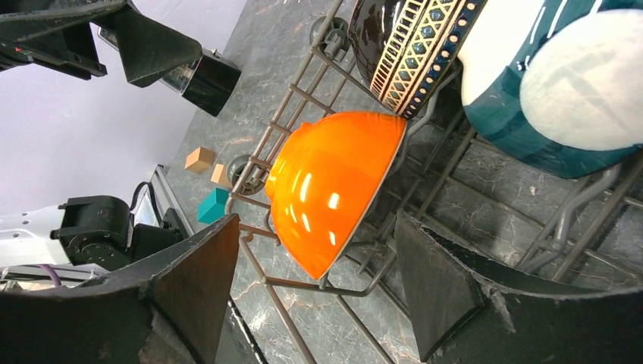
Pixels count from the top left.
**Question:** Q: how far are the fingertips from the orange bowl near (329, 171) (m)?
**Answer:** 0.03 m

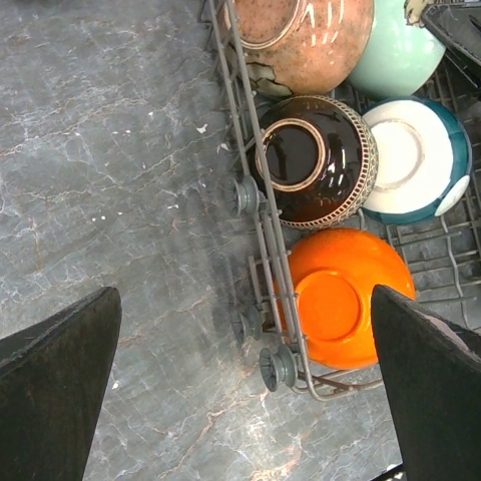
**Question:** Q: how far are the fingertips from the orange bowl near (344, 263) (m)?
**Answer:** 0.18 m

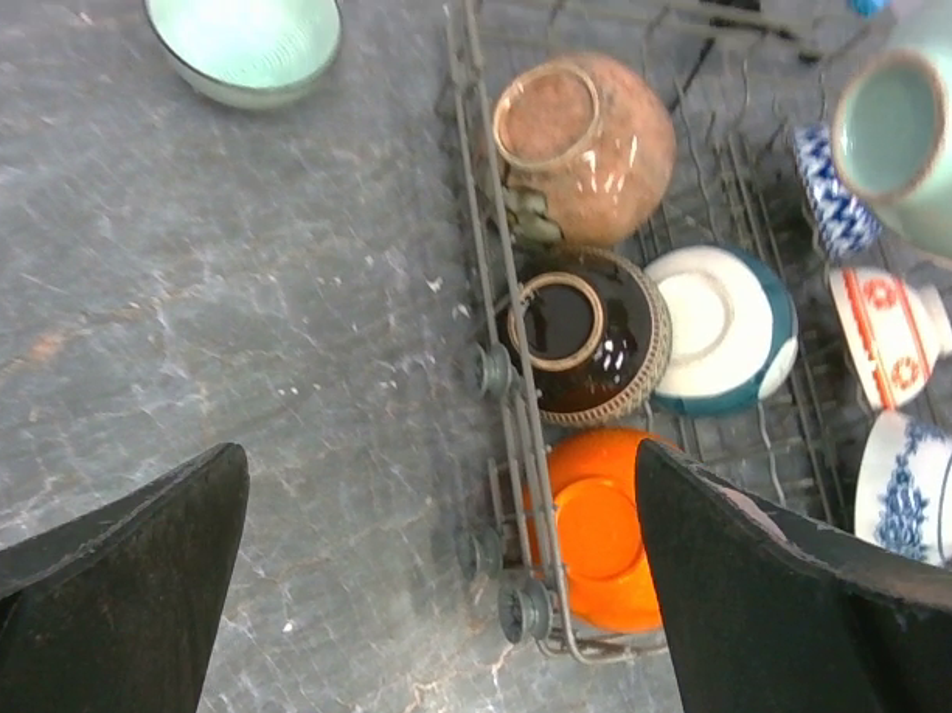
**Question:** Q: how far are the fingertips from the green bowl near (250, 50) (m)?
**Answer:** 0.37 m

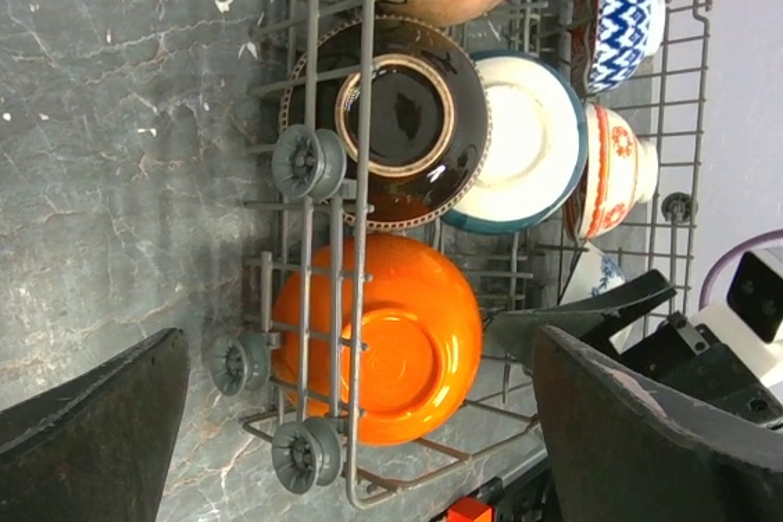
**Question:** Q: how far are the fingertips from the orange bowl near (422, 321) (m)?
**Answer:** 0.14 m

